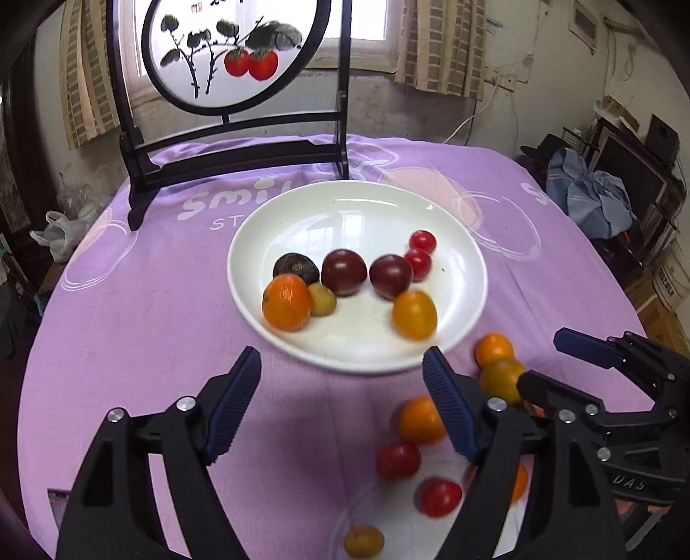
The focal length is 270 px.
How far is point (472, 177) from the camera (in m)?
0.406
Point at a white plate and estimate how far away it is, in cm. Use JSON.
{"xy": [345, 194], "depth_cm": 32.8}
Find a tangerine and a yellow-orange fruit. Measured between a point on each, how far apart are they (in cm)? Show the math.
Tangerine: pixel (287, 308), depth ~ 19.1 cm
Yellow-orange fruit: pixel (414, 315), depth ~ 19.3 cm
Offset in the image plane ~ 9.5 cm
Depth offset = 19.3 - 19.1 = 0.2 cm
Total distance = sqrt(offset in the image plane**2 + depth offset**2) = sqrt(9.5**2 + 0.2**2) = 9.5 cm
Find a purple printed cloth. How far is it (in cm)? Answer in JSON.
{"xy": [151, 302], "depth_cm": 23.1}
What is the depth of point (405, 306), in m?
0.197
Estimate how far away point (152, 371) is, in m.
0.186
